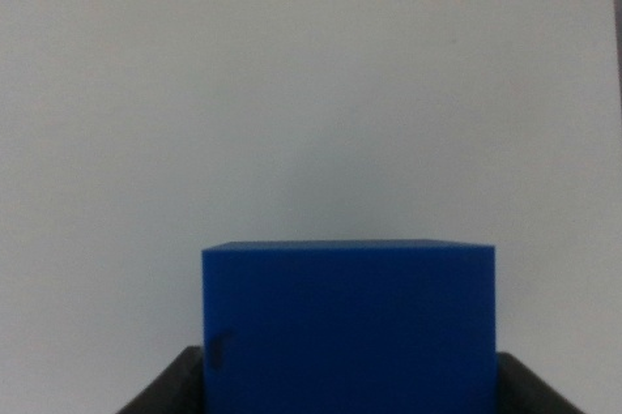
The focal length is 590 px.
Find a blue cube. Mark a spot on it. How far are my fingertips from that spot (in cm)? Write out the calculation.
Where the fingertips would meet: pixel (341, 397), depth: about 11.9 cm
Blue cube: pixel (349, 328), depth: about 10.1 cm
Ahead = object depth - fingertip depth = 10.1 - 11.9 = -1.8 cm
Right of the fingertips: about 0.0 cm
Down from the fingertips: about -1.7 cm
Total distance = sqrt(ahead^2 + right^2 + down^2) = sqrt((-1.8)^2 + 0.0^2 + (-1.7)^2) = 2.5 cm
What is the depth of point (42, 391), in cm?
17.8
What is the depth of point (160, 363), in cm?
17.8
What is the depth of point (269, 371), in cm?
10.1
